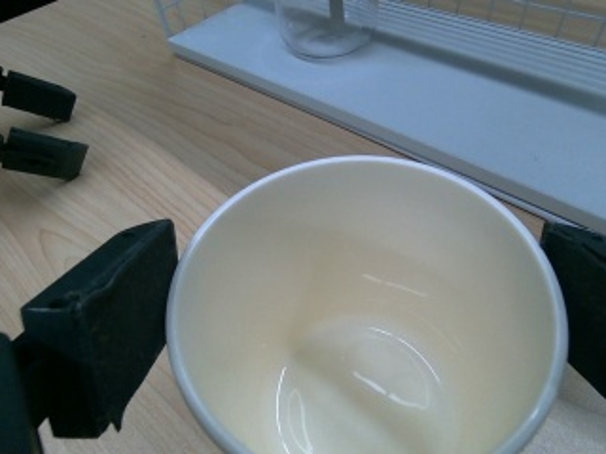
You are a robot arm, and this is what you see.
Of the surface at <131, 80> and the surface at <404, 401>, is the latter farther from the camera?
nope

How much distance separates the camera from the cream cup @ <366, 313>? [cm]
12.5 cm, roughly.

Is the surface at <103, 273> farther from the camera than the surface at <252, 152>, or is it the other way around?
I think the surface at <252, 152>.

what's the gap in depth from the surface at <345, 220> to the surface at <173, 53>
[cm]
25.1 cm, approximately.

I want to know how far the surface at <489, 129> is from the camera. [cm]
I'd say 22.6 cm.

